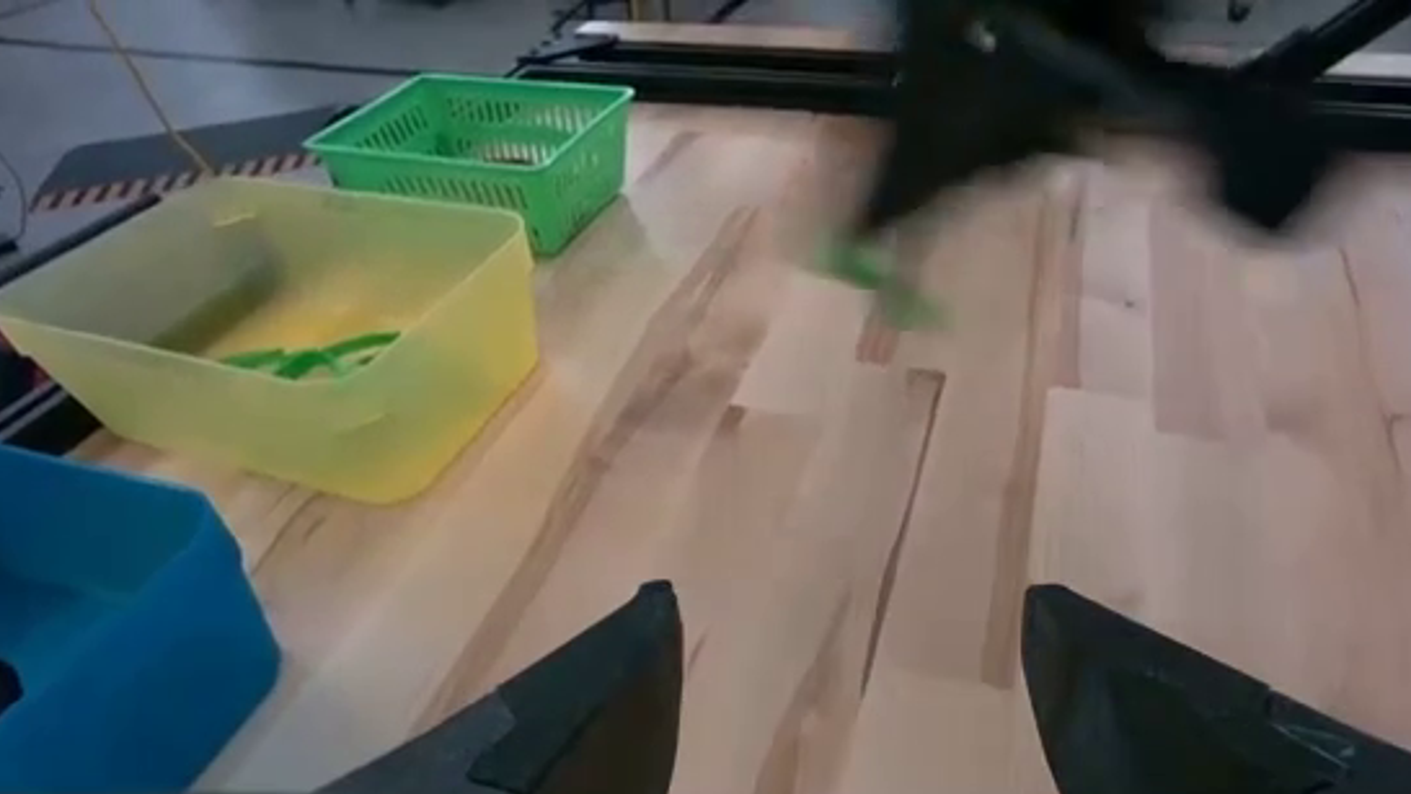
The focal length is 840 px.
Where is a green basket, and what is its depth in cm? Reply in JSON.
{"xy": [471, 140], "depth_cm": 53.5}
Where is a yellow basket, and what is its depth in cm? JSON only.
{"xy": [259, 267], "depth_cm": 42.3}
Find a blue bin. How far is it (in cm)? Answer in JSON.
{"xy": [96, 585], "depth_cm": 29.5}
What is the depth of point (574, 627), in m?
0.281
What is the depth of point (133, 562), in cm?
27.6
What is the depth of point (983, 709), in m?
0.252
